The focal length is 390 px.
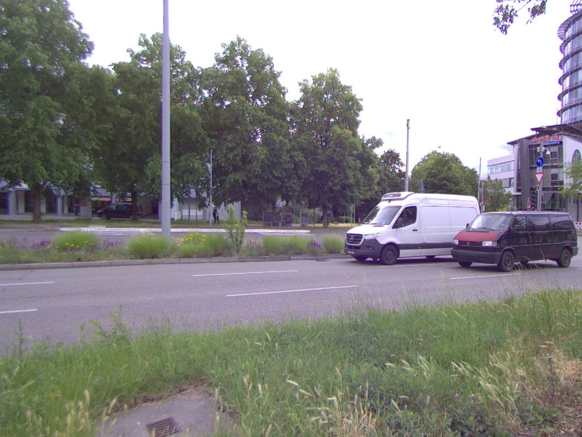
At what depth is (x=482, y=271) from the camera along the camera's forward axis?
10837 mm

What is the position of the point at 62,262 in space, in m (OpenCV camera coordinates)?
(-6.65, 1.26, 11.96)

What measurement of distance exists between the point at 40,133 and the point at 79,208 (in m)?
13.6

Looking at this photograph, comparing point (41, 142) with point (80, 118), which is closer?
point (41, 142)

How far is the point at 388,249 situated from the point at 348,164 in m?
21.0

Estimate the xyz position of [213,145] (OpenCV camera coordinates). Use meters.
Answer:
(-6.21, -5.74, 32.10)

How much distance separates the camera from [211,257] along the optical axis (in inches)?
537

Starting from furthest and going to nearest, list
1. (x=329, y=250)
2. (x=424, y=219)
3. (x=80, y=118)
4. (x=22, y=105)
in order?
1. (x=80, y=118)
2. (x=22, y=105)
3. (x=329, y=250)
4. (x=424, y=219)

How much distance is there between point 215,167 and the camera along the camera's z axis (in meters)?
33.7

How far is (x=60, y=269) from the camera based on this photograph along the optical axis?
1079 centimetres

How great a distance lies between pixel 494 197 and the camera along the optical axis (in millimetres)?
54963

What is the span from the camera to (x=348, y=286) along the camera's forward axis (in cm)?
829

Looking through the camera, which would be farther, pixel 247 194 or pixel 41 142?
pixel 247 194

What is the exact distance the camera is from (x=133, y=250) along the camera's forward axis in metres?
13.3

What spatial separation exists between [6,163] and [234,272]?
69.4ft

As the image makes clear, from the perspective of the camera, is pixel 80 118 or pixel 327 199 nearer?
pixel 80 118

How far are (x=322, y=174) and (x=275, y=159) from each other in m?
4.86

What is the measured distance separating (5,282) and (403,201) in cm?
1201

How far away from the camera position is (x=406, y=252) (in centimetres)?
1369

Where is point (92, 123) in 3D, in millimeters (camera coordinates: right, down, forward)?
(-14407, -6712, 29757)

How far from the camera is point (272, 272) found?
1049 cm

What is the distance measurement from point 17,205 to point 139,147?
29.8 m

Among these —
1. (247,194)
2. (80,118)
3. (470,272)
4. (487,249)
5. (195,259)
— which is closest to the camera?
(470,272)
